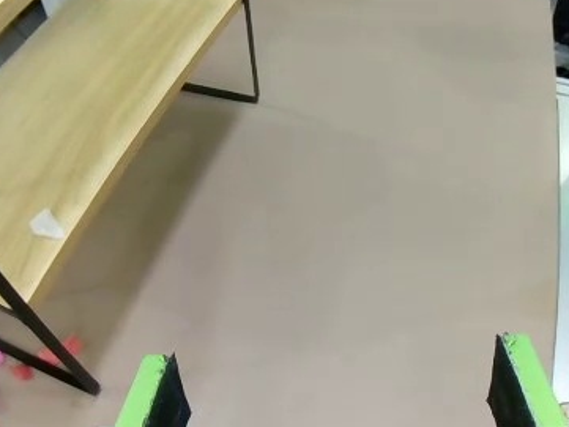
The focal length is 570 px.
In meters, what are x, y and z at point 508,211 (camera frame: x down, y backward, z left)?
(0.000, -0.588, -0.242)

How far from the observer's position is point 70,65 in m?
0.524

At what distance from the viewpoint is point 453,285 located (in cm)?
54.1

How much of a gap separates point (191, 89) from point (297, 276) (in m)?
0.312

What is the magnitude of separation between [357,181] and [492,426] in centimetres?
29.7

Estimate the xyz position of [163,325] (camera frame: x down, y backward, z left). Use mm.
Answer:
(107, -532, 116)

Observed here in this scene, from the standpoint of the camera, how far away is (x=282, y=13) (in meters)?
0.825

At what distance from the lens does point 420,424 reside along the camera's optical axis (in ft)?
1.515

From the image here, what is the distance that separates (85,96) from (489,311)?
42.7 centimetres

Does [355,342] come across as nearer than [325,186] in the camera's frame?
Yes

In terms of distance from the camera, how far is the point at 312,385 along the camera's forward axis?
49.0cm

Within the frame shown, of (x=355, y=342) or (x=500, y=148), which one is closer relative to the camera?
(x=355, y=342)

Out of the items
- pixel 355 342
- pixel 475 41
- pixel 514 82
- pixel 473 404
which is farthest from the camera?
pixel 475 41

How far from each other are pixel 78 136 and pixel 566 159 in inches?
27.99

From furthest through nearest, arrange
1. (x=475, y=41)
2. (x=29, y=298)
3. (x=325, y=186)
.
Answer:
(x=475, y=41)
(x=325, y=186)
(x=29, y=298)

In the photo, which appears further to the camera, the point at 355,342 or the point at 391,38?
the point at 391,38

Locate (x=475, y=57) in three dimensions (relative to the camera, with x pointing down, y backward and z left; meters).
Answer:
(-0.216, -0.748, -0.266)

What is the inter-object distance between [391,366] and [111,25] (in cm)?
43.7

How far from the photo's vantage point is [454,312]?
0.523m

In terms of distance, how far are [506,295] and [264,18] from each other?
533mm

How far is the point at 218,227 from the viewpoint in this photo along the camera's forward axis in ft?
1.959

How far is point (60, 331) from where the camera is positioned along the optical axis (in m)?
0.532

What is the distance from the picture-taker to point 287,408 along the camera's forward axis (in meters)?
0.478
